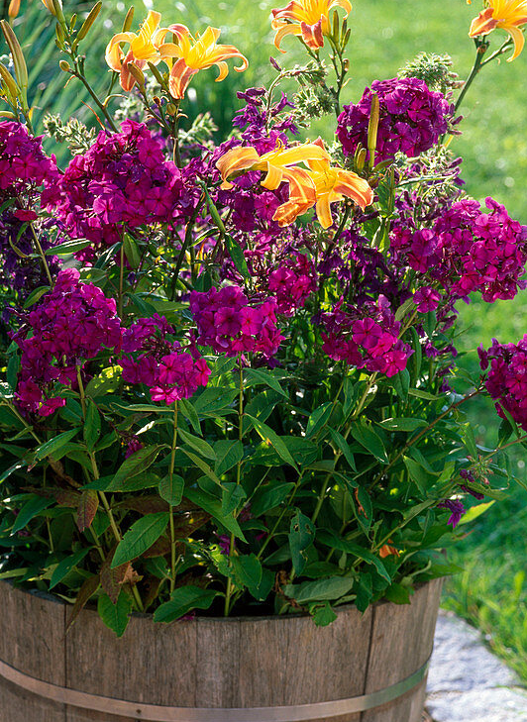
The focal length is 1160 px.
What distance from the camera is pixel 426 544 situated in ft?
6.66

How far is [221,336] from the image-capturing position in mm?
1616

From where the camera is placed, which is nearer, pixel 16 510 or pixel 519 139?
pixel 16 510

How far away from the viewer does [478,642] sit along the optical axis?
315 cm

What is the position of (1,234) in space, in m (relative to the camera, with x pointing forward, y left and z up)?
(1.80, 0.41, 0.20)

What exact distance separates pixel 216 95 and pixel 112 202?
11.3 ft

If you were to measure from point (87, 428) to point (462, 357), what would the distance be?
34.5 inches

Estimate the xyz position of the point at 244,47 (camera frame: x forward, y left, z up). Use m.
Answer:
(5.37, 0.09, 1.43)

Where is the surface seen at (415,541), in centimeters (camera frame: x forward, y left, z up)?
(203, -27, -32)

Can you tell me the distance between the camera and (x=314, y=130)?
574 cm

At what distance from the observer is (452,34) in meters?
9.57

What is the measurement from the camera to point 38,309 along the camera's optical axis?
1664mm

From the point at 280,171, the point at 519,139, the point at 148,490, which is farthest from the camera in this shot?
the point at 519,139

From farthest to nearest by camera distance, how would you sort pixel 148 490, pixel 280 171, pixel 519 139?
pixel 519 139
pixel 148 490
pixel 280 171

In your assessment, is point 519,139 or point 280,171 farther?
point 519,139

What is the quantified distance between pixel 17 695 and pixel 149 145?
103 centimetres

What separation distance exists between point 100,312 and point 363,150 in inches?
18.4

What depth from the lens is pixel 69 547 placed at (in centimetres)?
197

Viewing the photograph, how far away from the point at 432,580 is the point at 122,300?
2.59 feet

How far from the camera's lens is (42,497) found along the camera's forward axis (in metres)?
1.89

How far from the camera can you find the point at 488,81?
902 centimetres

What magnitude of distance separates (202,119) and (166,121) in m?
0.21

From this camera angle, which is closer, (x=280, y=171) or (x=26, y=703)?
(x=280, y=171)
